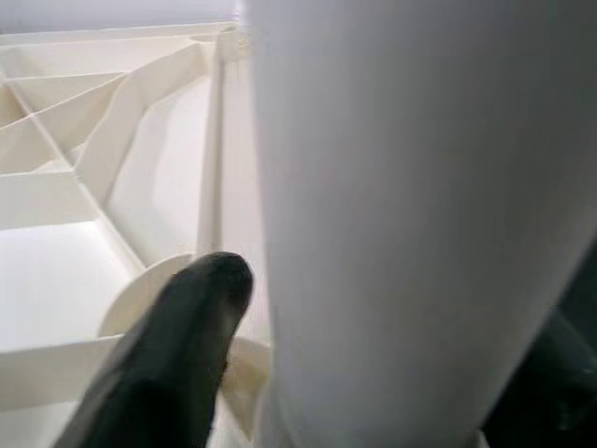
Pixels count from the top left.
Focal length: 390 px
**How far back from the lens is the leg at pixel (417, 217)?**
Approximately 4.1 cm

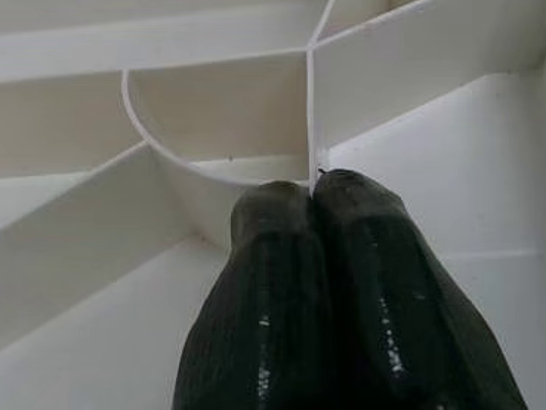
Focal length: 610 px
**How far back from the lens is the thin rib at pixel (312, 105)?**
Approximately 14.2 cm

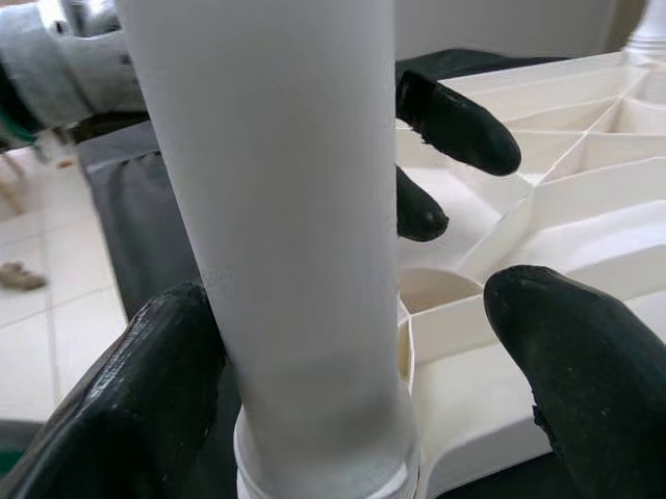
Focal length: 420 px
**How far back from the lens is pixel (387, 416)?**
Approximately 9.0 cm

